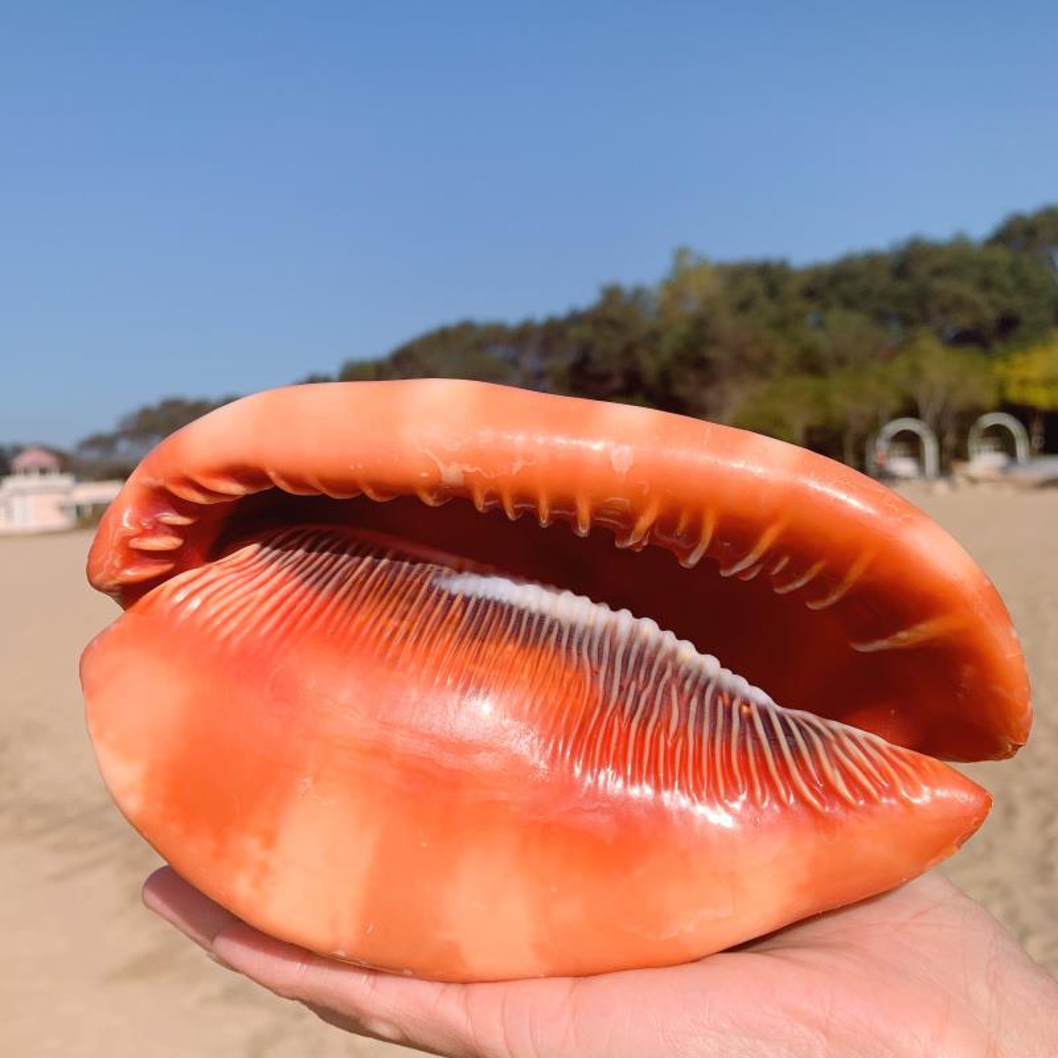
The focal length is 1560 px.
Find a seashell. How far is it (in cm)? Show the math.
Pixel: (532, 677)
Endpoints: (95, 644), (1028, 717)
Span in the image = √((1028 - 95)² + (717 - 644)²) = 936 px
True span ≈ 16.0 cm
Depth = focal length × true span / span in the image = 1560 × 16.0 / 936 = 26.7 cm
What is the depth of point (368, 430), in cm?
25.4
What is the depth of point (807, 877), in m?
0.264
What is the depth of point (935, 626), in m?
0.258
